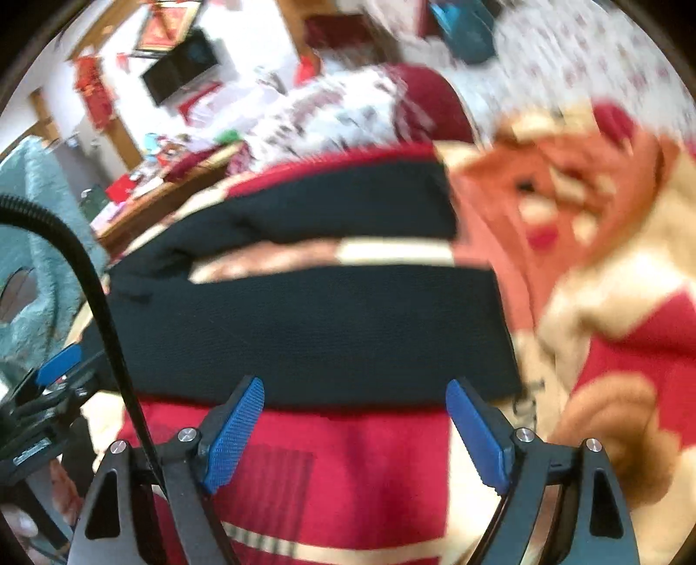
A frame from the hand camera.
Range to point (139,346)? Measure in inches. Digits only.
8.1
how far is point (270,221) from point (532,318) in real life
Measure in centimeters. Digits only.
25.7
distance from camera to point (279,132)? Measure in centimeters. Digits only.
44.9
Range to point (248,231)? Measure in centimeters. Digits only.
27.5
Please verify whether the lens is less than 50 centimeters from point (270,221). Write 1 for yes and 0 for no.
1
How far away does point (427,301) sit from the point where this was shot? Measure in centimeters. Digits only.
17.9
